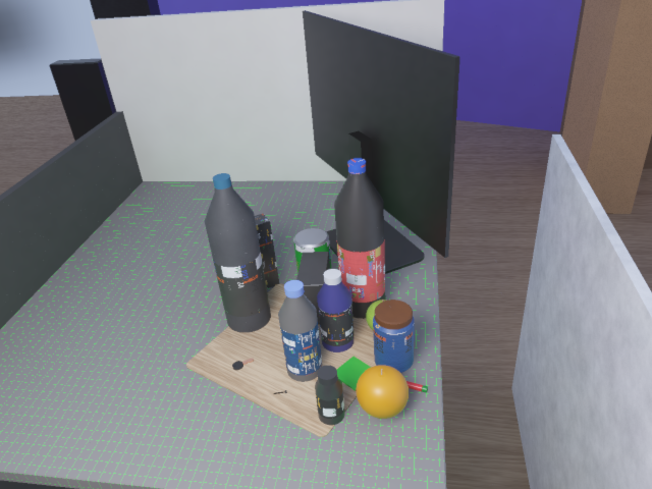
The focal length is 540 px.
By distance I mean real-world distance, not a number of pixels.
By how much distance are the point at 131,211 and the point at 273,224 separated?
0.433m

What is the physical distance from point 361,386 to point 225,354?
29.2cm

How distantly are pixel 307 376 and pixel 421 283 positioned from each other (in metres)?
0.348

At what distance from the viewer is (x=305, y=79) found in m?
1.425

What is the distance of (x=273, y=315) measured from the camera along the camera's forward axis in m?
1.073

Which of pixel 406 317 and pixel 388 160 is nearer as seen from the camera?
pixel 406 317

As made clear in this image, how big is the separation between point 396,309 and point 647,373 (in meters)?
0.390

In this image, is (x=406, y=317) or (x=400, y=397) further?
(x=406, y=317)

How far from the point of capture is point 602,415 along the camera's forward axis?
1.016 m

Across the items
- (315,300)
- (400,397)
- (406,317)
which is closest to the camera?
(400,397)

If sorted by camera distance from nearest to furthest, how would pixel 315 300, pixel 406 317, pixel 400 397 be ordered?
pixel 400 397 < pixel 406 317 < pixel 315 300

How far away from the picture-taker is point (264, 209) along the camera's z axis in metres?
1.458

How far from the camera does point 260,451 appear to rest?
0.808m

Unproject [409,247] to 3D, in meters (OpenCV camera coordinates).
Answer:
(0.190, 0.006, 1.231)

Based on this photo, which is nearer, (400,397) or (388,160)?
(400,397)

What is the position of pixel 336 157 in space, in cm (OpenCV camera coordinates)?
(2.5, -20.8, 128.0)

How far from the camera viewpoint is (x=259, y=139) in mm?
1537

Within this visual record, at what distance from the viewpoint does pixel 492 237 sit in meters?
2.789

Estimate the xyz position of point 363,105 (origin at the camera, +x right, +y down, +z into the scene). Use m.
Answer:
(0.074, -0.280, 1.079)

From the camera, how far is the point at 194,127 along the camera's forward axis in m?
1.548

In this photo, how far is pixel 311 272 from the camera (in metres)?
1.022

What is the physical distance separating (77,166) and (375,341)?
0.915 m

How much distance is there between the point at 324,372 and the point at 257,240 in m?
0.283
